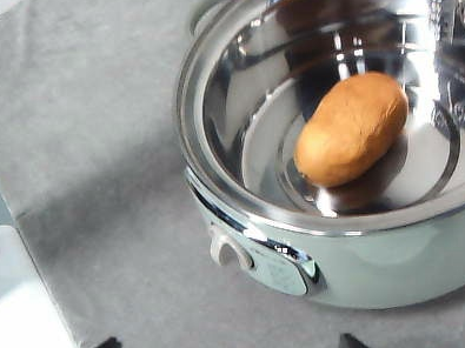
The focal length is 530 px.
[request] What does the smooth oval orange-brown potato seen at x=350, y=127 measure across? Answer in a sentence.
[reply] The estimated width of the smooth oval orange-brown potato seen at x=350, y=127 is 0.056 metres.
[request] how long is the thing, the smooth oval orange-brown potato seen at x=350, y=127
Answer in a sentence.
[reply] Taking its longest dimension, the smooth oval orange-brown potato seen at x=350, y=127 measures about 0.089 metres.
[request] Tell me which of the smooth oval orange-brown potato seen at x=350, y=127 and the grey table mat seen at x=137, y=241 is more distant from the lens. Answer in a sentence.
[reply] Depth comparison of the smooth oval orange-brown potato seen at x=350, y=127 and the grey table mat seen at x=137, y=241: the farther is the grey table mat.
